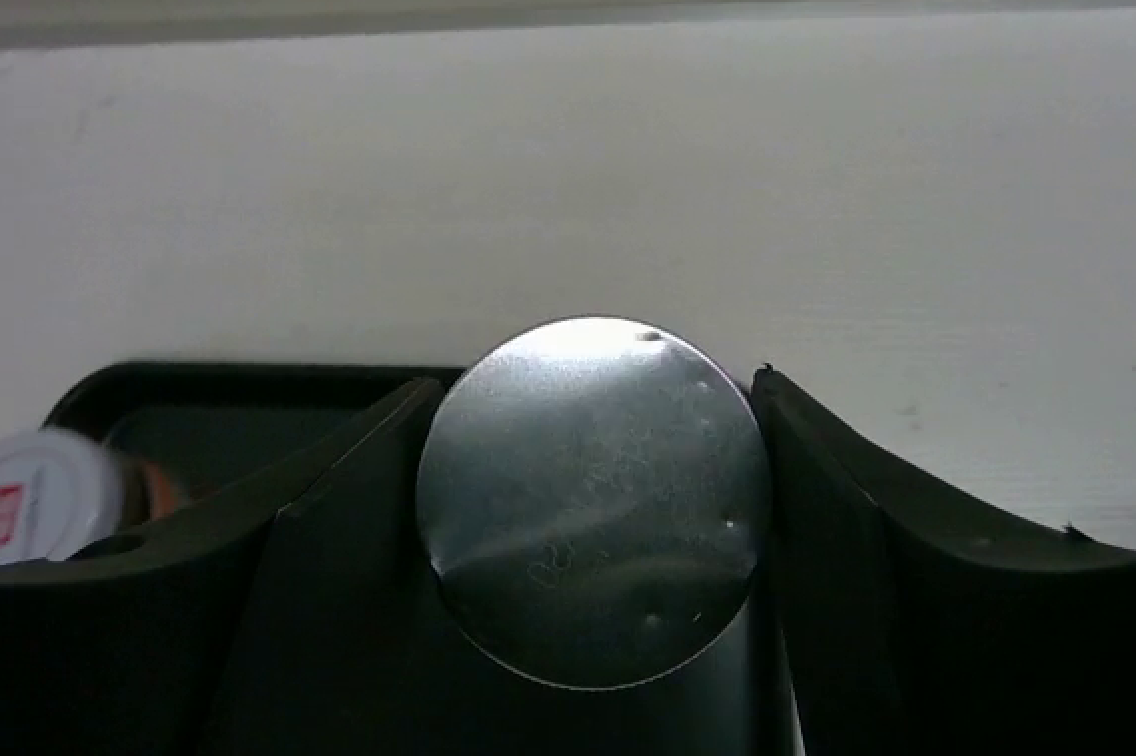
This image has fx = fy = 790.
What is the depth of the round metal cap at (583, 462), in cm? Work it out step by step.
Actual span ≈ 5.2 cm
Endpoints: (536, 330), (658, 674)
Span in pixels = √((658 − 536)² + (674 − 330)²) = 365 px
Depth = focal length × actual span / span in pixels = 790 × 5.2 / 365 = 11.3 cm
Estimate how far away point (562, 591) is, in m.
0.109
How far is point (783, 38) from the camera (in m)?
0.459
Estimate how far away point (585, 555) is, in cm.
11.0
